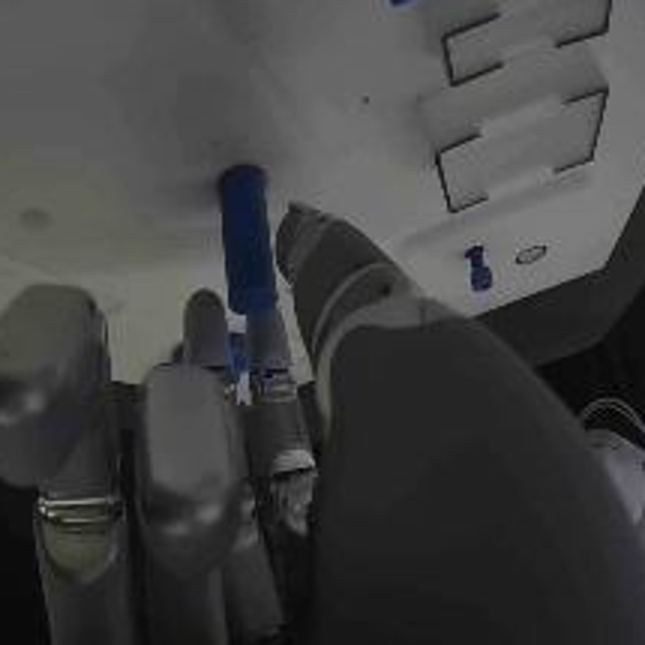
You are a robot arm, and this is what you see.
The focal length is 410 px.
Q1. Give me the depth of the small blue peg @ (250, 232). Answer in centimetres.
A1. Its depth is about 12.9 centimetres.

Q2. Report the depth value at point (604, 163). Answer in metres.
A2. About 0.181 metres from the camera.

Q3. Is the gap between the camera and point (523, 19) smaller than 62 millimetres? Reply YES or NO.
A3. NO

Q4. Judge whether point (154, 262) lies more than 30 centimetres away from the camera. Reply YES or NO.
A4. NO

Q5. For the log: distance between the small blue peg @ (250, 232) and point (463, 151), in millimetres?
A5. 78 millimetres

